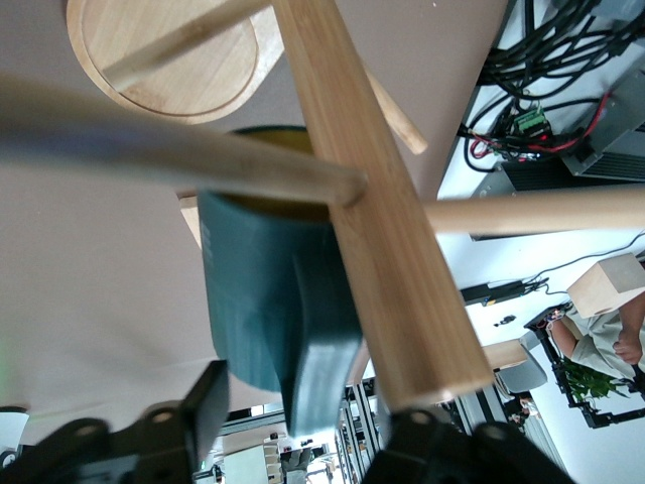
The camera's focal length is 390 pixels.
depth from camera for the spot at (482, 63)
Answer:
Somewhere near 37.7 cm.
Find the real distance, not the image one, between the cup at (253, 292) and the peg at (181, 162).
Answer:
roughly 8.1 cm
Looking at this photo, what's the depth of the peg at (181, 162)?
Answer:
Looks like 5.9 cm.
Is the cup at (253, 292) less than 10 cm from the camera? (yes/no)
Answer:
No.
